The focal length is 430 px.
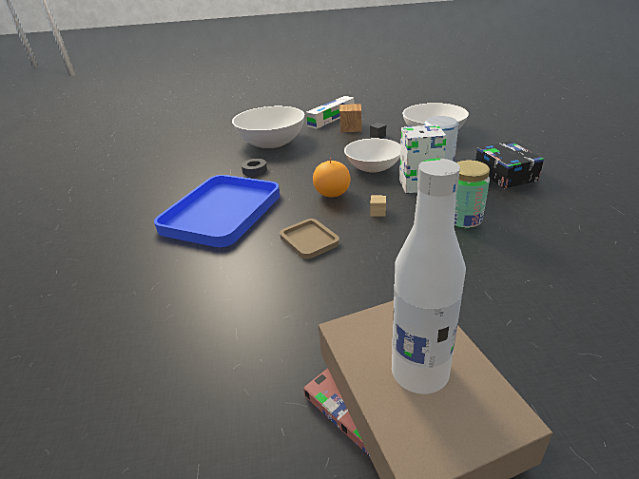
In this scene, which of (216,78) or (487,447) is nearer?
(487,447)

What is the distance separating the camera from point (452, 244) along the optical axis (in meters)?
0.339

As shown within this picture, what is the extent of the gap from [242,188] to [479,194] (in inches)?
19.94

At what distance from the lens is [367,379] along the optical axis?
441 millimetres

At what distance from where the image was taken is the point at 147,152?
1.192 meters

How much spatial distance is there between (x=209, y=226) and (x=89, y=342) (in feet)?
0.998

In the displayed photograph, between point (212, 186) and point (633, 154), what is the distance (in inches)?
38.75

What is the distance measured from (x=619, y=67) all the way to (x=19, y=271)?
1994 mm

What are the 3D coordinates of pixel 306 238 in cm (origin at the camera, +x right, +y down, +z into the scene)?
(-2.3, -0.3, 78.5)

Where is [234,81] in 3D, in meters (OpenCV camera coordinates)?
(-0.350, -0.653, 1.784)

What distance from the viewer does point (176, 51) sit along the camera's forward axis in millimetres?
2407

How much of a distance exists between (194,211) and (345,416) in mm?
573

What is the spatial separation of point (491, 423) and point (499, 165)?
2.081 feet

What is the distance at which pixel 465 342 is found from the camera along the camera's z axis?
470 millimetres

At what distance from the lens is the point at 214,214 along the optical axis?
0.880 m

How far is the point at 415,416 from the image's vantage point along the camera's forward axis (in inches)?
15.83

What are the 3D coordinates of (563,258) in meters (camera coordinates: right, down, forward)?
(0.398, 0.032, 0.686)

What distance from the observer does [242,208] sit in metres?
0.891

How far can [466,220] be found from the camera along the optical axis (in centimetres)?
76.2
